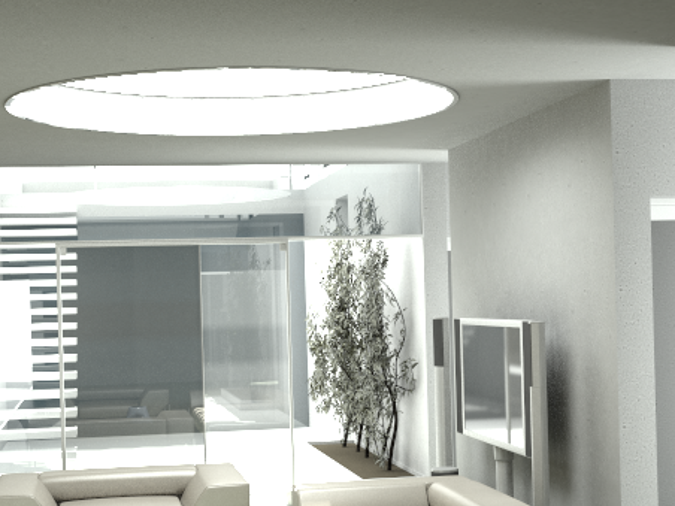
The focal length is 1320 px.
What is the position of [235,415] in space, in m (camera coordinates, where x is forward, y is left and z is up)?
(10.30, 0.80, -1.27)

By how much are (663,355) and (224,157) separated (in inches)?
163

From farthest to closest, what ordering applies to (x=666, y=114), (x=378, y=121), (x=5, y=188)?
(x=5, y=188)
(x=378, y=121)
(x=666, y=114)

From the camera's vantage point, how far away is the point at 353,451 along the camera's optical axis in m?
12.9

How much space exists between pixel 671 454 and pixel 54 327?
200 inches

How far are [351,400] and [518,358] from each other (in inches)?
178

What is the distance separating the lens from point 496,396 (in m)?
8.02

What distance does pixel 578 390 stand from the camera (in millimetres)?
7275

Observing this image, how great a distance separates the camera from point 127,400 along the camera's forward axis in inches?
400

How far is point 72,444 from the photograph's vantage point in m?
10.1

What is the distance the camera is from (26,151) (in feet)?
30.2

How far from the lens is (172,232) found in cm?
1031

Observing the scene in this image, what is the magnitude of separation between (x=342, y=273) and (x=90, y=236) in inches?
108

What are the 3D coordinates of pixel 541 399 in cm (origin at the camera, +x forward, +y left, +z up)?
(699, -108, -78)

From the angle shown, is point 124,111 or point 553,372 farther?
point 124,111

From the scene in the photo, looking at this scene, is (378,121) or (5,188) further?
(5,188)

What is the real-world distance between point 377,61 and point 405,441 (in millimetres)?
5891

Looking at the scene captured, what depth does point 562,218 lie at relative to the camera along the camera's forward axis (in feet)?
24.6

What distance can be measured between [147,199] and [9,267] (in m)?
1.17

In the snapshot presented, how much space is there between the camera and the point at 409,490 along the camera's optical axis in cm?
734

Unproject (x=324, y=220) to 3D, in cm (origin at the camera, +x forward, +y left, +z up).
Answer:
(1053, 10, 26)

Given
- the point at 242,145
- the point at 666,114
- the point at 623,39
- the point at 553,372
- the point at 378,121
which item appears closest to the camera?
the point at 623,39

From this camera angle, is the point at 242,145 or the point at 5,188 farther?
the point at 5,188
